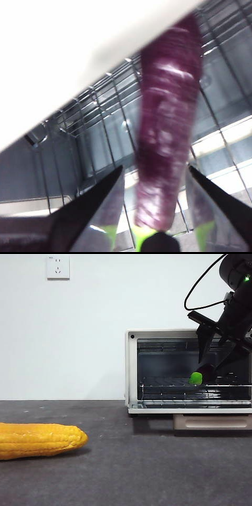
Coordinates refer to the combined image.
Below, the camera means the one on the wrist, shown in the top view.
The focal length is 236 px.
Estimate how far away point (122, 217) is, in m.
0.236
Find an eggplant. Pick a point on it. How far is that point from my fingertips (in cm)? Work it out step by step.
Where the fingertips would meet: pixel (156, 171), depth ≈ 13.4 cm
Eggplant: pixel (169, 131), depth ≈ 13.4 cm
Forward = object depth − fingertip depth = 13.4 − 13.4 = 0.0 cm
Right of the fingertips ≈ 0.7 cm
Down from the fingertips ≈ -2.2 cm
Distance = √(forward² + right² + down²) = √(0.0² + 0.7² + (-2.2)²) = 2.3 cm
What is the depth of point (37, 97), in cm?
7.7
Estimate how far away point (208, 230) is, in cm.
9.6
